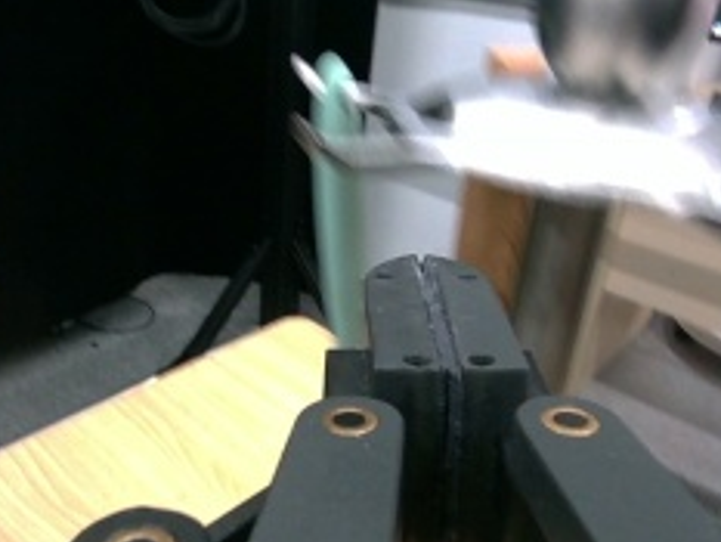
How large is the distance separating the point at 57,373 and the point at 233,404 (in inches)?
45.87

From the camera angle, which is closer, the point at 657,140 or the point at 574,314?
the point at 657,140

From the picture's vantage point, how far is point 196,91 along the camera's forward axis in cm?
165.5

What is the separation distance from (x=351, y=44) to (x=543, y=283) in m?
1.43

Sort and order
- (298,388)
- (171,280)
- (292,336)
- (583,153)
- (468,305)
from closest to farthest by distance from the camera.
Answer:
(468,305), (583,153), (298,388), (292,336), (171,280)

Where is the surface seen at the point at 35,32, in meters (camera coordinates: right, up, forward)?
(-0.640, 0.470, 1.320)

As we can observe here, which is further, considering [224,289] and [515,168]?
[224,289]

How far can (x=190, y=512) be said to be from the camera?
1.771 ft

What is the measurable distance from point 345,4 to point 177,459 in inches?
45.18

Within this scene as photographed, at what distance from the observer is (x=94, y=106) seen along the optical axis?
1482mm

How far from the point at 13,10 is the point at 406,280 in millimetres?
1434

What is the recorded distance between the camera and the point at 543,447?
65 mm

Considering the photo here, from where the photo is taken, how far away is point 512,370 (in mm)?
79

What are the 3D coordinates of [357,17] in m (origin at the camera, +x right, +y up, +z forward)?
(-0.007, 0.548, 1.449)

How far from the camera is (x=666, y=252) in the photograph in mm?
1442

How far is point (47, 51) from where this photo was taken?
1355mm

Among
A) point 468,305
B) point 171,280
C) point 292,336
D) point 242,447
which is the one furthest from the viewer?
point 171,280

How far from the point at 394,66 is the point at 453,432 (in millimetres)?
1755

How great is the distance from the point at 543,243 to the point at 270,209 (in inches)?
62.16

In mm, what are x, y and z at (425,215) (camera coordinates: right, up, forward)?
(174, 149, 1801)

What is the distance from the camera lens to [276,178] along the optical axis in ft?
5.39

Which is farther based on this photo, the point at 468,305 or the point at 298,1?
the point at 298,1

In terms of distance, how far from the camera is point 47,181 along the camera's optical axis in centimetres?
147.6
